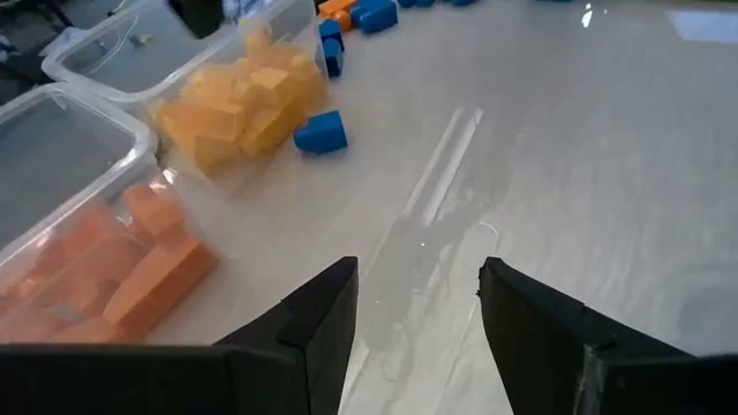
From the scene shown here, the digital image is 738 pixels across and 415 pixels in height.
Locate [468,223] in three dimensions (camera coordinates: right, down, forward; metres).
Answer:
(0.091, 0.011, 0.354)

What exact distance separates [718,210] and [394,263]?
11.17 inches

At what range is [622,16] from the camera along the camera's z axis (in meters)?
0.50

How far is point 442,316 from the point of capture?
1.003 feet

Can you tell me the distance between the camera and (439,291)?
31.9cm

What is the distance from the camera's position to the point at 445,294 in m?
0.32

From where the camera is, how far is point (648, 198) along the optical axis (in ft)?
1.10

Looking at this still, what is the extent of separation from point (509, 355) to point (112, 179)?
26.2cm

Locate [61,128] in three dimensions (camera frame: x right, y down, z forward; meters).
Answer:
(-0.297, -0.079, 0.353)

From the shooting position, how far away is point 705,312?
0.27 meters

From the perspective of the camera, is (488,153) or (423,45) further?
(423,45)

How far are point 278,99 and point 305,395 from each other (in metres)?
0.41

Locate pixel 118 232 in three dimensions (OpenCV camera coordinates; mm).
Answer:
(-190, 16, 276)

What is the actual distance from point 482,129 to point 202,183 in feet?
1.09

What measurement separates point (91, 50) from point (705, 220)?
1.999ft

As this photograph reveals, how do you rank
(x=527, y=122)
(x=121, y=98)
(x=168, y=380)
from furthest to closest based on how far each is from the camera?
(x=527, y=122)
(x=121, y=98)
(x=168, y=380)

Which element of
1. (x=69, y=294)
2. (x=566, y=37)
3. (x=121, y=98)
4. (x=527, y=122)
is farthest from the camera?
(x=566, y=37)

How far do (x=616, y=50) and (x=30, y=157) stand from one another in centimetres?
65.7

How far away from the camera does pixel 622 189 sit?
0.35 metres

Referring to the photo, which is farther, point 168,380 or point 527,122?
point 527,122

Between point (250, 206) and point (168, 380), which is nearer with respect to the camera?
point (168, 380)

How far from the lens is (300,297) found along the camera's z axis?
3.09 inches

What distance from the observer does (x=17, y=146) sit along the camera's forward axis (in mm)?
336
